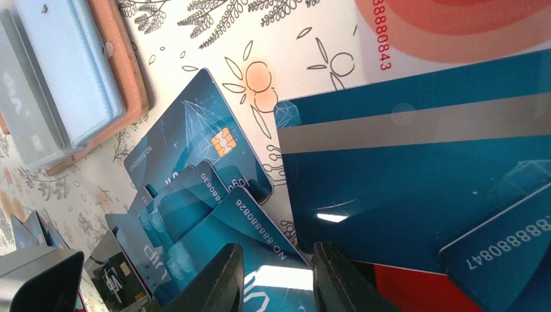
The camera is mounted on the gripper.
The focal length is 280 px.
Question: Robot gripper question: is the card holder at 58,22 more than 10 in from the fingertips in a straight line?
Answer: no

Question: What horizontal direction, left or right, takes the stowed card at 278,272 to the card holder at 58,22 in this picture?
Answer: left

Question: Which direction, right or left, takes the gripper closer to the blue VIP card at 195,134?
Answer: left

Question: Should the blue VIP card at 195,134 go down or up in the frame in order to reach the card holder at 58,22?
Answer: up

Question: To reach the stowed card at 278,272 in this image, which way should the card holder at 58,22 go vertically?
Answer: down

